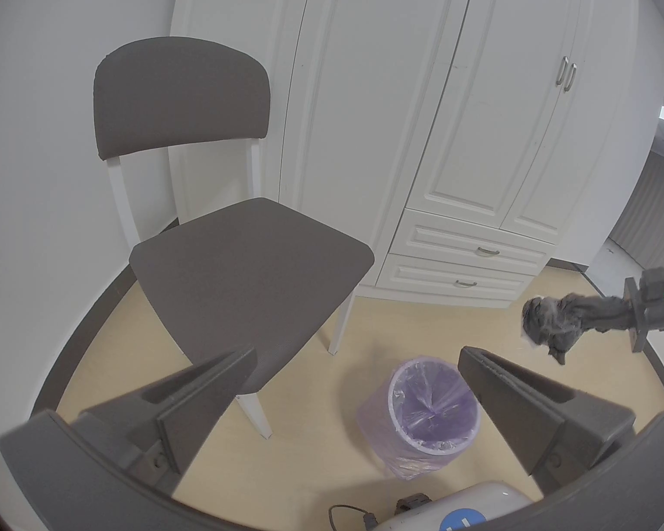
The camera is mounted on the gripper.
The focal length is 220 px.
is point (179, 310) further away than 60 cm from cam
No

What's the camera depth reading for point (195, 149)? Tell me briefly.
In camera coordinates, point (195, 149) has a depth of 58 cm.

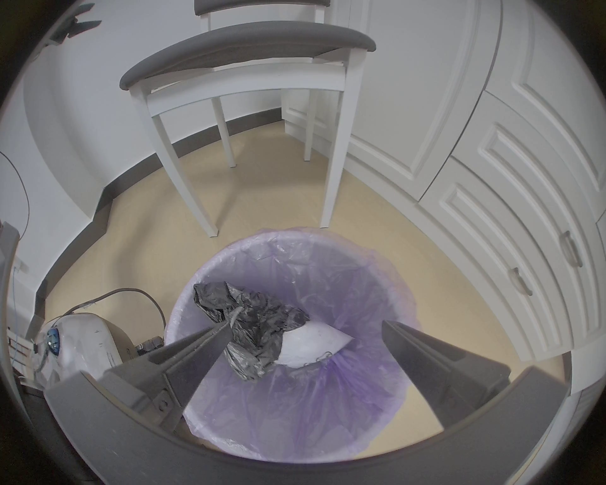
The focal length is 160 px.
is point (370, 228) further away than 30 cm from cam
Yes

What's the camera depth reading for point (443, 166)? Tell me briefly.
In camera coordinates, point (443, 166) has a depth of 32 cm.

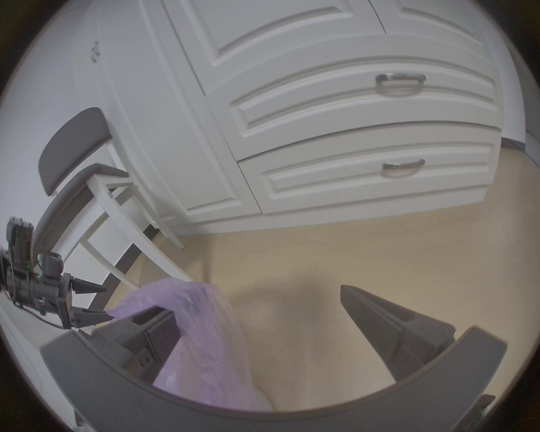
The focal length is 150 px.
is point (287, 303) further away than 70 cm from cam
No

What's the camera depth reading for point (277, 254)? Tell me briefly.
In camera coordinates, point (277, 254) has a depth of 42 cm.

